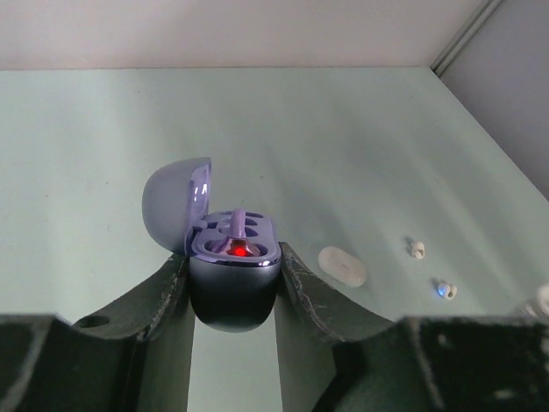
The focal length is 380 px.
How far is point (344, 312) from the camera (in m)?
0.080
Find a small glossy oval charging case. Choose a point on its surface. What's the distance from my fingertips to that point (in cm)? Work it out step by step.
Where the fingertips would meet: at (237, 250), depth ≈ 14.9 cm
Small glossy oval charging case: at (227, 240), depth ≈ 11.0 cm
Forward = object depth - fingertip depth = 11.0 - 14.9 = -3.9 cm
Right of the fingertips ≈ -0.3 cm
Down from the fingertips ≈ -0.8 cm
Straight-line distance = √(forward² + right² + down²) = √((-3.9)² + (-0.3)² + (-0.8)²) = 4.0 cm
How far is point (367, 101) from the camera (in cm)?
75.4
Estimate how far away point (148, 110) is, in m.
0.573
